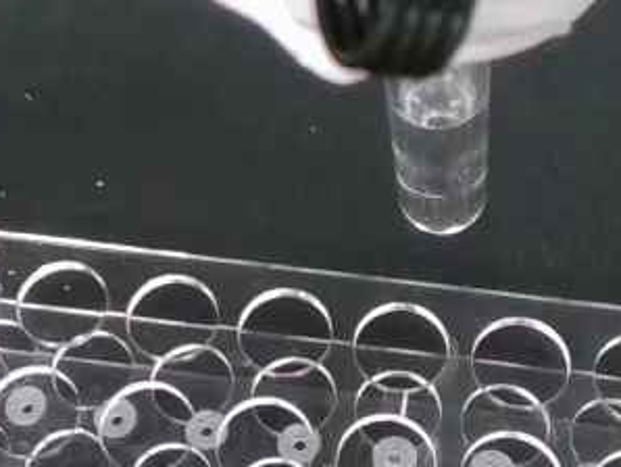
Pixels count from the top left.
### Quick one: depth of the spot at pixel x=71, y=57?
The depth is 38.5 cm.

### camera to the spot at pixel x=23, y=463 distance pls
Estimated at 32.1 cm.

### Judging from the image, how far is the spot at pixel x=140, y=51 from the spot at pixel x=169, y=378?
They're about 11.0 cm apart.

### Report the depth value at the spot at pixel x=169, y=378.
33.1 cm, roughly.

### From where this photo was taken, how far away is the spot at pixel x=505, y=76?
Close to 37.7 cm.

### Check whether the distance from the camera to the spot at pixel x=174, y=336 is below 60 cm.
Yes.

